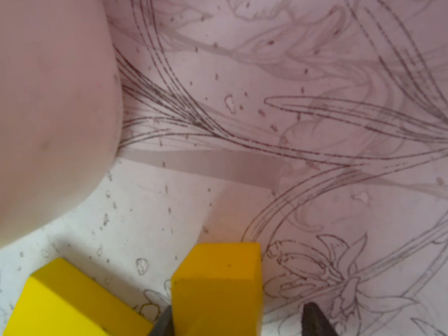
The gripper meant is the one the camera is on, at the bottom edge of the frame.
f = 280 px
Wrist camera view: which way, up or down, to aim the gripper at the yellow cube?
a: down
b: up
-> b
